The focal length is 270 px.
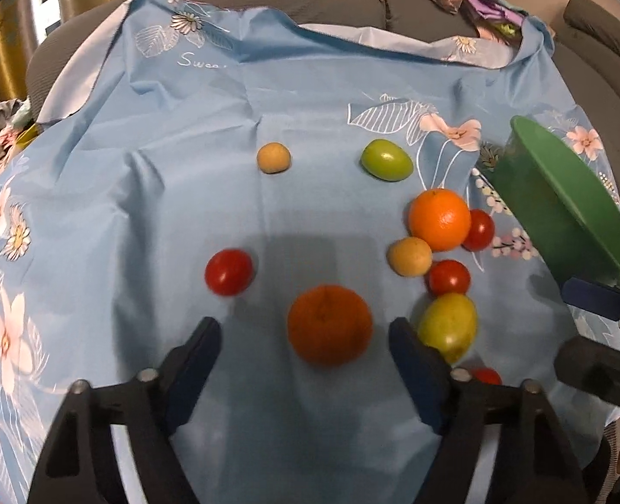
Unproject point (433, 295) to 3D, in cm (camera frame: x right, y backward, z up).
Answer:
(8.0, -15.8, -2.9)

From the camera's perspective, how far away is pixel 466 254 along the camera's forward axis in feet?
0.581

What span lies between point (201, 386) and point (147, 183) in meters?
0.161

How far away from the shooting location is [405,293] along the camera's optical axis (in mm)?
158

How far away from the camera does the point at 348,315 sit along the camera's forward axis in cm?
11.5

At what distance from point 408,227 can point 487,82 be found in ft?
1.643

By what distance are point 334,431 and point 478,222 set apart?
0.166m

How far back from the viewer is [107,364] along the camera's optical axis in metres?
0.092

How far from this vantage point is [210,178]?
0.642ft

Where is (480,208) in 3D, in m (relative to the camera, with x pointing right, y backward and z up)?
(0.139, -0.182, 0.035)

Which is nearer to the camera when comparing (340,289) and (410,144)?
(340,289)

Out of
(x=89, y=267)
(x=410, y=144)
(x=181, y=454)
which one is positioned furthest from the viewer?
(x=410, y=144)

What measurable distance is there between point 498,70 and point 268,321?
2.263 ft

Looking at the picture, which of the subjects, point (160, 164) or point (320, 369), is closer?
point (320, 369)

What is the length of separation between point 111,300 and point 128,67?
0.379 meters

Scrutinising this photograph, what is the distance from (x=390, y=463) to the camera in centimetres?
10.1

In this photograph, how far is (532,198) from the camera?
145mm

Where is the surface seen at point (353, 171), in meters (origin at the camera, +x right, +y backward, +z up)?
(0.036, -0.213, 0.068)

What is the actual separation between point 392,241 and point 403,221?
0.075 ft

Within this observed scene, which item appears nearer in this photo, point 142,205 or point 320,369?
point 320,369

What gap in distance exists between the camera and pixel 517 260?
0.490 feet

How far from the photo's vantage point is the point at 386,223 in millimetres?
187

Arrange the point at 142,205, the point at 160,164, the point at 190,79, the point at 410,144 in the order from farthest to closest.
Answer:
1. the point at 190,79
2. the point at 410,144
3. the point at 160,164
4. the point at 142,205
